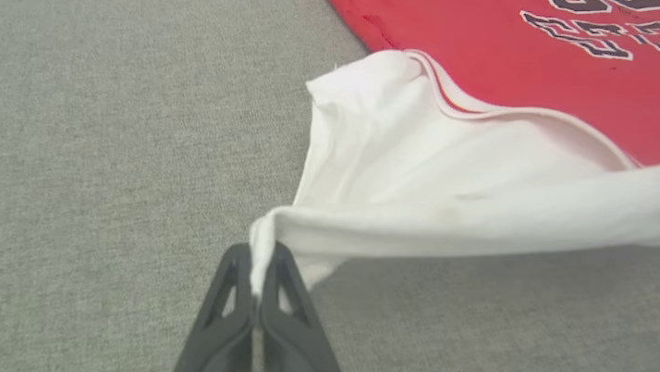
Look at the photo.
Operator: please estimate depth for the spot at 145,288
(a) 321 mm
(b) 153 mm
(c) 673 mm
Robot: (b)
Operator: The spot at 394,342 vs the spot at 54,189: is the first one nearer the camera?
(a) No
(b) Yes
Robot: (b)
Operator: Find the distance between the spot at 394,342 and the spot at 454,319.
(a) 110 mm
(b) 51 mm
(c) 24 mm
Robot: (c)
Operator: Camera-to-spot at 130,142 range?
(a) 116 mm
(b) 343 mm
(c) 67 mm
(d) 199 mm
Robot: (d)
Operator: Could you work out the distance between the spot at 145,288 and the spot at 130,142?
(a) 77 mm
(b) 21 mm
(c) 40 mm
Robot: (a)
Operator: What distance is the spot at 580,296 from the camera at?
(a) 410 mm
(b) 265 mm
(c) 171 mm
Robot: (c)
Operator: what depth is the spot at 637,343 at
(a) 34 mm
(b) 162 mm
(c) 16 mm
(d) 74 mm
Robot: (b)
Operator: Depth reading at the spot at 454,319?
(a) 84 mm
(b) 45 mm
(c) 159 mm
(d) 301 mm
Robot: (c)
